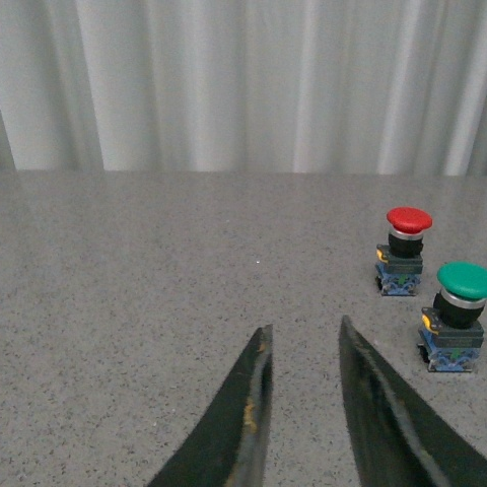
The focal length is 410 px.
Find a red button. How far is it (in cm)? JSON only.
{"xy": [409, 220], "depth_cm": 34.5}
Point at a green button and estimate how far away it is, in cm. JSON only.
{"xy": [466, 279], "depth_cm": 27.1}
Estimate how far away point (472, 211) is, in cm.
55.0
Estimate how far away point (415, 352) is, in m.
0.32
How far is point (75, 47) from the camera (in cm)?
61.5
